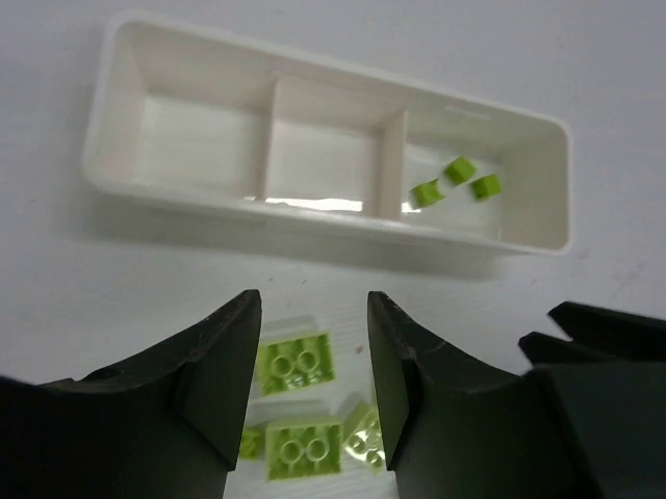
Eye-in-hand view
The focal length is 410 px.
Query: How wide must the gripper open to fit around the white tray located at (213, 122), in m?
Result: 0.099 m.
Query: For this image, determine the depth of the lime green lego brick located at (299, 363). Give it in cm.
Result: 24.9 cm.
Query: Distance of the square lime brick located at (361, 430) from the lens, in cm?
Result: 25.9 cm.
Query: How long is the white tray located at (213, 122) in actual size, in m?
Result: 0.294 m.
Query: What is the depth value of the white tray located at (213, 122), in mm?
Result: 272 mm.
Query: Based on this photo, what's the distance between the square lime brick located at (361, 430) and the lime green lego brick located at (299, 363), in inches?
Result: 2.4 in.
